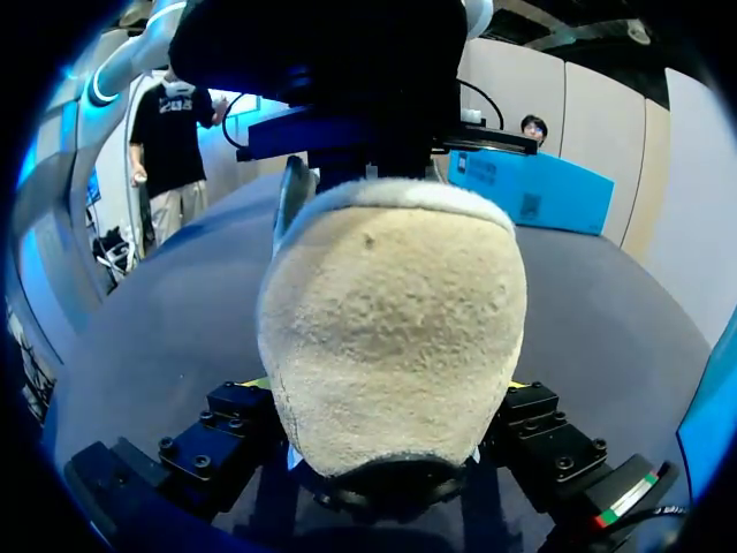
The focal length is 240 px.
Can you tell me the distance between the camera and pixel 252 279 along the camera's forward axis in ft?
0.732

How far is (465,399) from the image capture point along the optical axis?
0.055 metres

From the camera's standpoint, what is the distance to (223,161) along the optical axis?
1490 millimetres

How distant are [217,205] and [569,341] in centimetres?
70.3

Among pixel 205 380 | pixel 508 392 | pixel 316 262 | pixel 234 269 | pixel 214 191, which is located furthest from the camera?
pixel 214 191

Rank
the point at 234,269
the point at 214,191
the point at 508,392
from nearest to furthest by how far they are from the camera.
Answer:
the point at 508,392, the point at 234,269, the point at 214,191

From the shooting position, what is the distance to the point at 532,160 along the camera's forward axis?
30.9cm

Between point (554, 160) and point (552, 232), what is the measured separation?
0.137 m

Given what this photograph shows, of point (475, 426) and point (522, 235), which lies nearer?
point (475, 426)

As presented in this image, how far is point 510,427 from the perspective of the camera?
0.192 feet

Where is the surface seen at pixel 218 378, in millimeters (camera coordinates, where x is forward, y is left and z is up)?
(127, 112, -64)

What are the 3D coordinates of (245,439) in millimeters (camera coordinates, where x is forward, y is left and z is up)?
(51, 40, -45)

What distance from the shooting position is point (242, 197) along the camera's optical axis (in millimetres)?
514

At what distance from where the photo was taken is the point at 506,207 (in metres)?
0.383

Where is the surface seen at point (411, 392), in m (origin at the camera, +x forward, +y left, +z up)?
(0.053, -0.006, -0.026)

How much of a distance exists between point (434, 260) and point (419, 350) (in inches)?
0.79

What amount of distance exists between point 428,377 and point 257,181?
2.824 ft

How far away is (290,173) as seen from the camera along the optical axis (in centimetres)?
9.7

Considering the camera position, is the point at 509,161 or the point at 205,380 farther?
the point at 509,161

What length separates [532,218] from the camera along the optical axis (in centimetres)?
37.1

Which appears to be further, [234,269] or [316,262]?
[234,269]

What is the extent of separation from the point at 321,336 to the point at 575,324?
0.233m

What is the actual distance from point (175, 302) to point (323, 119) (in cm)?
24.1
